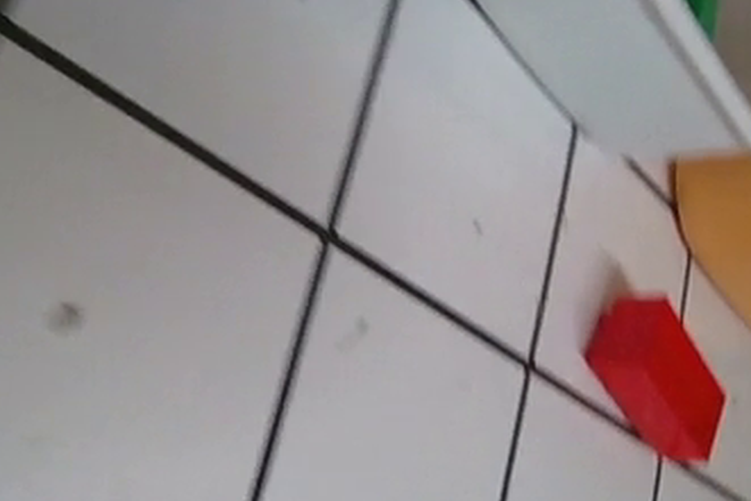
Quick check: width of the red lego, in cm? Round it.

Just about 4cm.

